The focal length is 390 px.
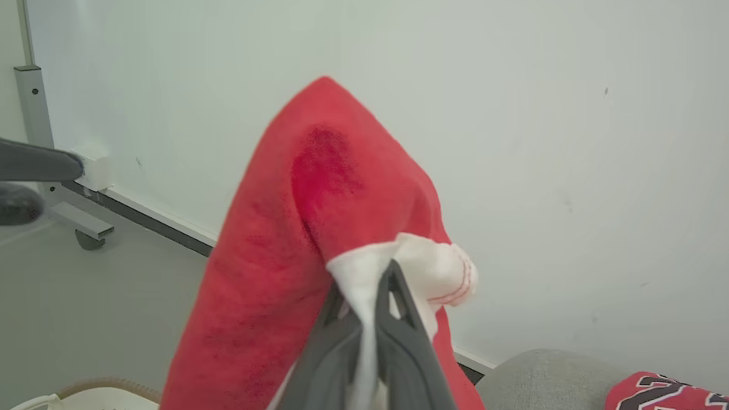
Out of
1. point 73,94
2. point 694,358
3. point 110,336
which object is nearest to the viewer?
point 694,358

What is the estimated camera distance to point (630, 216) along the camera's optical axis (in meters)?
0.552

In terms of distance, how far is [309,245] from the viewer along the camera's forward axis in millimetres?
90

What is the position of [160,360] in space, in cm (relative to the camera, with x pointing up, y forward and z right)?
(-28.4, 67.6, -37.4)

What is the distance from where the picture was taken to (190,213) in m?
0.938

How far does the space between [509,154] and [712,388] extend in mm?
524

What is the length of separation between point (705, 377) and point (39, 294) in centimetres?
124.4

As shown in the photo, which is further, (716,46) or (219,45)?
(219,45)

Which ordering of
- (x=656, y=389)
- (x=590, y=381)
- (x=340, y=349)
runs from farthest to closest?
(x=590, y=381), (x=656, y=389), (x=340, y=349)

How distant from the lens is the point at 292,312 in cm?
9.2

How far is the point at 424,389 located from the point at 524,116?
0.580m

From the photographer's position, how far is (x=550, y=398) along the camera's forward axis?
360 millimetres

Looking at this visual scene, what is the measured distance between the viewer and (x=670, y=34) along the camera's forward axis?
1.540 feet

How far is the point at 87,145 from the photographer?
999 mm

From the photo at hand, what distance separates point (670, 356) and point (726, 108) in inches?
15.65

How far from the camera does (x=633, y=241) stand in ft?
1.838

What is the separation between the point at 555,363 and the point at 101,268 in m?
0.923

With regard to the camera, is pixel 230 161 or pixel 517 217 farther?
pixel 230 161

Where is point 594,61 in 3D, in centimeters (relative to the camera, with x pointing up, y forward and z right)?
(19.1, 51.4, 30.6)

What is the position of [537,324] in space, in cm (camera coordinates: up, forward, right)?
(-21.7, 67.0, 31.5)

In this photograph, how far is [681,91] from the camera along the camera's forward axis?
18.98 inches

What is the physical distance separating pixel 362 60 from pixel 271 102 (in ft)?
0.656
